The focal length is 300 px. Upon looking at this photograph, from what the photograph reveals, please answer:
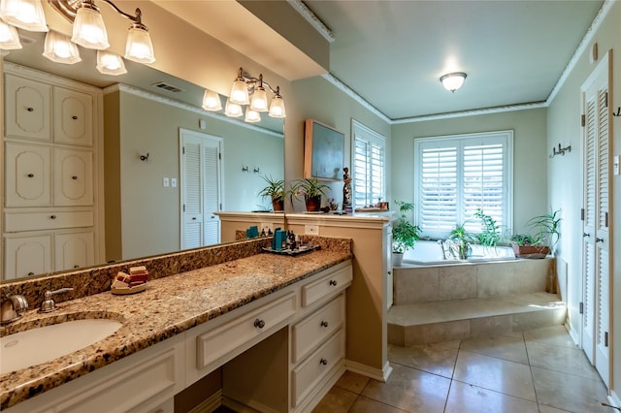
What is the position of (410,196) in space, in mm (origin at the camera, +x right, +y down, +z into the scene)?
(1668, -169, 5062)

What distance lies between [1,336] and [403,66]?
3311 mm

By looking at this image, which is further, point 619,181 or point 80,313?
point 619,181

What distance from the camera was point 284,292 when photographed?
4.81 ft

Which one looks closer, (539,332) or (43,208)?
(43,208)

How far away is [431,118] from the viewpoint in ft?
16.0

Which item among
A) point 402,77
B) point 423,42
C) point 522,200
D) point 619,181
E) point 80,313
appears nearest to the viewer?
point 80,313

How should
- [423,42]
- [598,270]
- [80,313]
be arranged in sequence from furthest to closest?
[423,42], [598,270], [80,313]

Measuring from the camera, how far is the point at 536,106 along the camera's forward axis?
4.23 m

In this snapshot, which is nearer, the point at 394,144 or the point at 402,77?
the point at 402,77

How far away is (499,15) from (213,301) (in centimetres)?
265

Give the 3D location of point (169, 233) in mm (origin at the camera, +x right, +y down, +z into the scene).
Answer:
(-699, 132, 1509)

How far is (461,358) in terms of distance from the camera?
235 cm

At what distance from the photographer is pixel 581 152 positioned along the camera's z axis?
2463mm

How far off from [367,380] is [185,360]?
1.47 m

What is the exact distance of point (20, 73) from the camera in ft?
3.28

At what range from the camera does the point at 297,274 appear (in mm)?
1524

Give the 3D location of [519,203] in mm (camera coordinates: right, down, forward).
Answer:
(2999, -49, 4371)

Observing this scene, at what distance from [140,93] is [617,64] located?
2610mm

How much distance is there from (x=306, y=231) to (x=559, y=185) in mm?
3068

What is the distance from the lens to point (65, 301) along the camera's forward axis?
1097 mm

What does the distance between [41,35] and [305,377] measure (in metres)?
1.91

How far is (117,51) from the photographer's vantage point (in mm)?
1341
